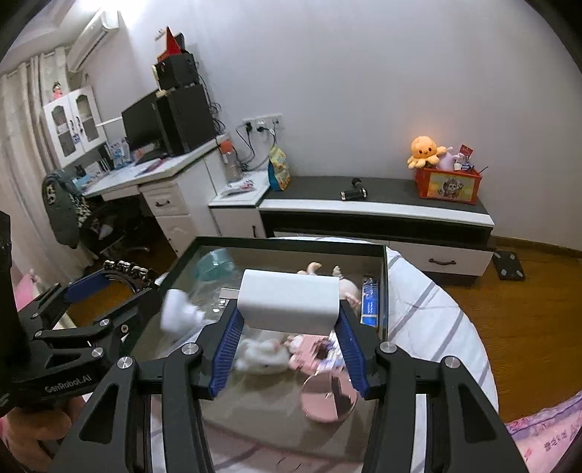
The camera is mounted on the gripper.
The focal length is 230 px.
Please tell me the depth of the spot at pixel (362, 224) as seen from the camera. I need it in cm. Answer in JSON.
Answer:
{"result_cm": 101.4}
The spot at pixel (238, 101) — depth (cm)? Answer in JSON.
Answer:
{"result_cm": 116.0}
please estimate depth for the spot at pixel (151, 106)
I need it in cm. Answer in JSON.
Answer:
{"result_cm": 111.9}
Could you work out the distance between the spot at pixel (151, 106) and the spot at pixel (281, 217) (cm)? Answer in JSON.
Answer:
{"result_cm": 115.4}
